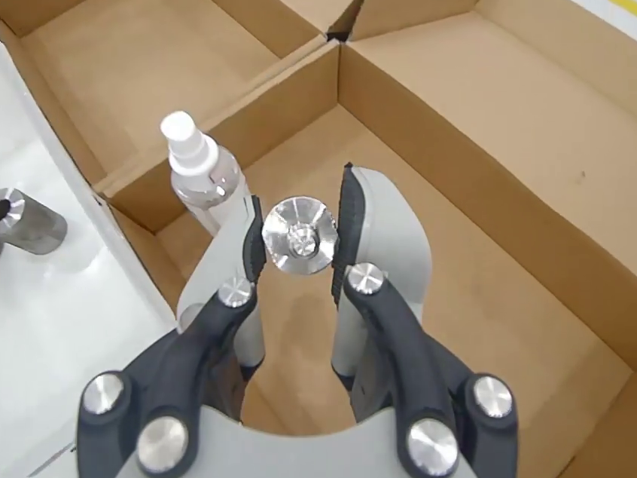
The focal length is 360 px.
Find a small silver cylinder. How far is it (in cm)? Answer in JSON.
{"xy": [10, 216], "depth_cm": 25.3}
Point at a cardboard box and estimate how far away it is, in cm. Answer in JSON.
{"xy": [615, 229], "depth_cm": 21.2}
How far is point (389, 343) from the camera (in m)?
0.076
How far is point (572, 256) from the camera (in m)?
0.224
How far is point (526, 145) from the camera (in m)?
0.245
